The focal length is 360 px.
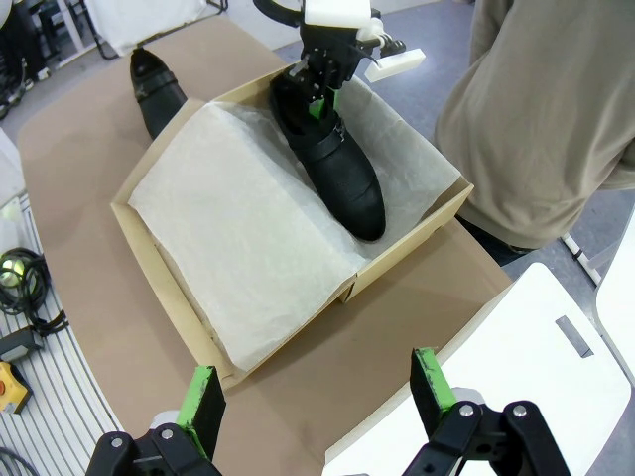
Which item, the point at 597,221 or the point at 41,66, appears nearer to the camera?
the point at 597,221

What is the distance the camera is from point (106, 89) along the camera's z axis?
2.157 ft

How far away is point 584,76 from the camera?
0.35 meters

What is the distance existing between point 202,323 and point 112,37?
2571mm

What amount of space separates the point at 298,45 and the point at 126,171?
2003mm

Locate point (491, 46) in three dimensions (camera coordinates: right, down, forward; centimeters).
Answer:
(30.3, -34.9, 50.8)

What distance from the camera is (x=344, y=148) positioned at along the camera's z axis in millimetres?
471

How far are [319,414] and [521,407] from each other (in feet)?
1.26

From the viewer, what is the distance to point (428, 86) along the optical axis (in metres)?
2.04

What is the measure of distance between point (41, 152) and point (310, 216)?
62.5 cm

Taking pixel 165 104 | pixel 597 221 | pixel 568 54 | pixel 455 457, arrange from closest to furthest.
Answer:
pixel 455 457, pixel 568 54, pixel 165 104, pixel 597 221

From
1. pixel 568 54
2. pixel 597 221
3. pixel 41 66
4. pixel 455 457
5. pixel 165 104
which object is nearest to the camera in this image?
pixel 455 457

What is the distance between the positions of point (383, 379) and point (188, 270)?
0.31m

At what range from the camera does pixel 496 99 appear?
49.9 cm

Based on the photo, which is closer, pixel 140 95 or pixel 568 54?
pixel 568 54

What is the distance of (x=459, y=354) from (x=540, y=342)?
0.16 metres

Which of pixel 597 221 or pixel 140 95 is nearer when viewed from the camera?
pixel 140 95

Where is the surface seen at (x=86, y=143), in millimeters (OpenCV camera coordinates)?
(-461, -204, 593)

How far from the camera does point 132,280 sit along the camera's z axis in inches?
19.25

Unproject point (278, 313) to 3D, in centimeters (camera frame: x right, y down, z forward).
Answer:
(-4.7, 8.0, 41.7)

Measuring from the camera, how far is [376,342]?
470mm

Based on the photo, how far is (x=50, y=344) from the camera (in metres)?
0.56

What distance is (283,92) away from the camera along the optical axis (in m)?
0.44
